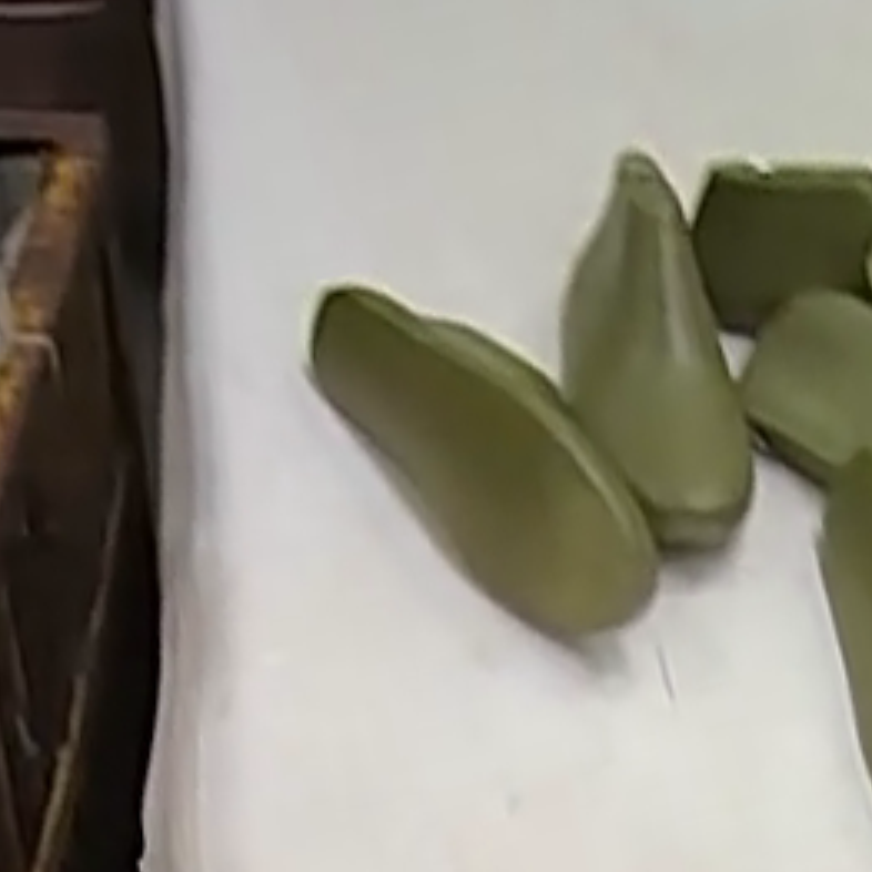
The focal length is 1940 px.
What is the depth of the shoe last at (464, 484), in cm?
84.7
